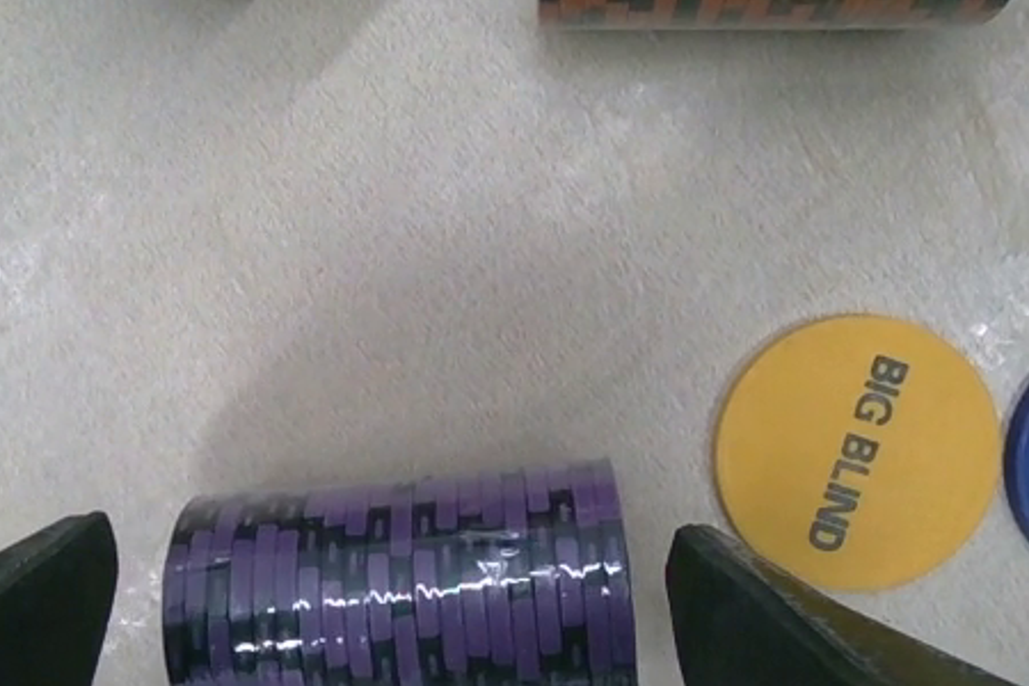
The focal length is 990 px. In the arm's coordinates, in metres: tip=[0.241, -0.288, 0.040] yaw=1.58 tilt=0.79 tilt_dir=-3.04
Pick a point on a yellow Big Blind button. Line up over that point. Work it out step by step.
Yellow Big Blind button: pixel (858, 415)
Where the gripper would land: (388, 542)
Error right in the picture ≈ 0.077 m
Error up in the picture ≈ 0.018 m
Picture right, in the arm's axes = (cos(yaw), sin(yaw)) = (cos(1.58), sin(1.58)) = (-0.009, 1.000)
Picture up, in the arm's axes = (-sin(yaw), cos(yaw)) = (-1.000, -0.009)
Move = error right · picture right + error up · picture up = 0.077 · (-0.009, 1.000) + 0.018 · (-1.000, -0.009) = (-0.019, 0.077) m
New position = tip + move = (0.241, -0.288) + (-0.019, 0.077) = (0.222, -0.211) m
Distance to move = √((-0.019)² + 0.077²) = 0.079 m
Lined up to begin with (within 0.02 m)? 0.079 ≥ 0.02, so no
